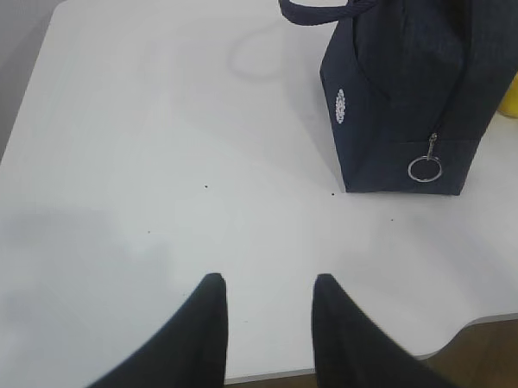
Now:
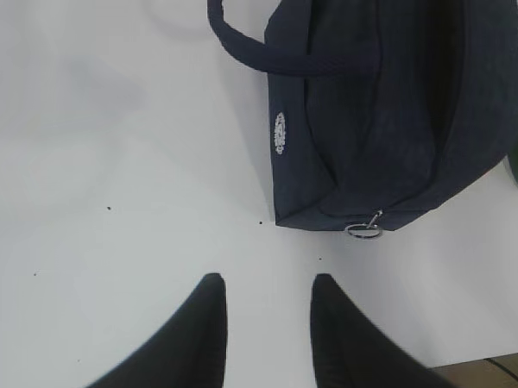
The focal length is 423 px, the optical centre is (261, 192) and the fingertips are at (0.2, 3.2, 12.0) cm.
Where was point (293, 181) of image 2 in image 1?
[356, 130]
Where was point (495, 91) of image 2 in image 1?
out of view
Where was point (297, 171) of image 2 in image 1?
[358, 118]
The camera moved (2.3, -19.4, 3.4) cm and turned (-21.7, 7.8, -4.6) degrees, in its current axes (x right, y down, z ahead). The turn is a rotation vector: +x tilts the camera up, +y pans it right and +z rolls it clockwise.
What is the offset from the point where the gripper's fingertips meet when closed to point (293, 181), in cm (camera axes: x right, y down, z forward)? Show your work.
In image 1: (356, 130)
Lens distortion: small
With the camera's turn undone = (356, 130) rotated by (21.7, -7.8, 4.6) degrees = (317, -42)
Disparity in y = -42 − 181 = -223 px
Pixels from centre = -42 − 192 = -234 px
Depth = (focal length × move down − pixels from centre × move ahead) ÷ disparity = (423 × (-19.4) − (-234) × 3.4) ÷ (-223) = (-8206.2 − (-795.6)) ÷ (-223) = -7410.6 ÷ (-223) = 33.2 cm
Right of the camera = (x − centre x) × depth ÷ focal length = (293 − 261) × 33.2 ÷ 423 = 2.5 cm
Down from the camera = (y − centre y) × depth ÷ focal length = (181 − 192) × 33.2 ÷ 423 = -0.9 cm
From the fingertips = (right, down, depth) − fingertips = (2.5, -0.9, 33.2) − (0.2, 3.2, 12.0) = (2.3, -4.1, 21.2) cm
Between the fingers? no
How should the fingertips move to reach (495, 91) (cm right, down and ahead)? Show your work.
In image 1: out of view, so can't triangulate
Depth ≈ 23.3 cm
Right of the camera ≈ 12.7 cm
Down from the camera ≈ -5.5 cm
From the fingertips = (right, down, depth) − fingertips = (12.7, -5.5, 23.3) − (0.2, 3.2, 12.0) = (12.5, -8.7, 11.3) cm
Between the fingers? no
